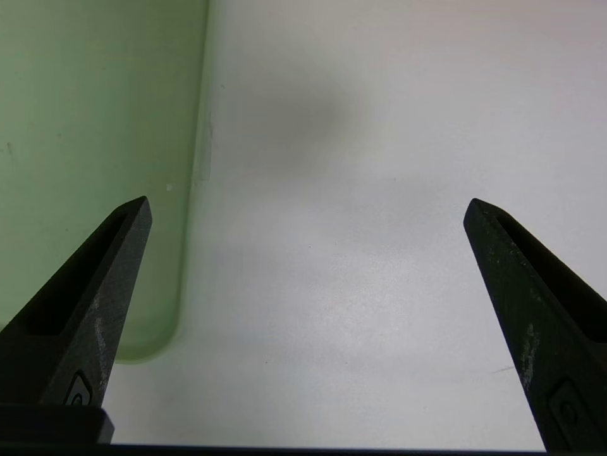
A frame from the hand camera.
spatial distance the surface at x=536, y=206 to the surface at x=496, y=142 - 4.4 cm
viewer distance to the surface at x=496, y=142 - 23.5 cm
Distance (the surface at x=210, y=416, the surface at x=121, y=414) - 5.5 cm
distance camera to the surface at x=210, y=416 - 24.5 cm
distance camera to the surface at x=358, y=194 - 23.3 cm
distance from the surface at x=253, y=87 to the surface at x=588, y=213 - 20.2 cm
